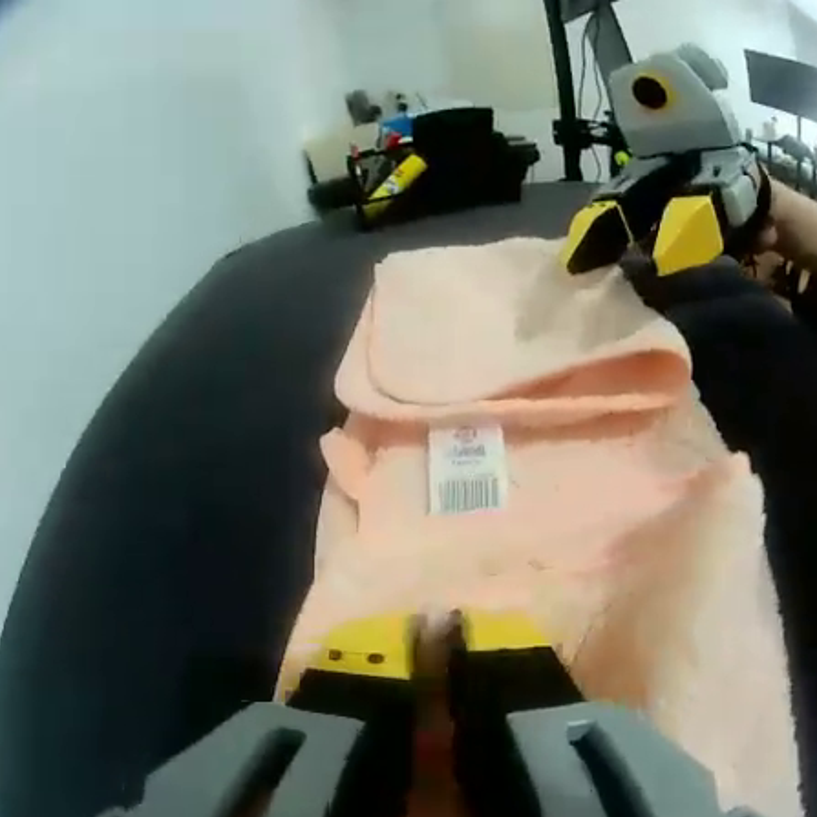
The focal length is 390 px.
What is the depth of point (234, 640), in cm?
13.2
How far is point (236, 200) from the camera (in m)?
0.595
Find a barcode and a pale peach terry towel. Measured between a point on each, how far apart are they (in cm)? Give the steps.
Barcode: at (466, 494), depth: about 15.1 cm
Pale peach terry towel: at (622, 538), depth: about 11.8 cm
Offset in the image plane: about 5.3 cm
Depth offset = 15.1 - 11.8 = 3.3 cm
Total distance = sqrt(offset in the image plane^2 + depth offset^2) = sqrt(5.3^2 + 3.3^2) = 6.2 cm
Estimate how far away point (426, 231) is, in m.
0.398
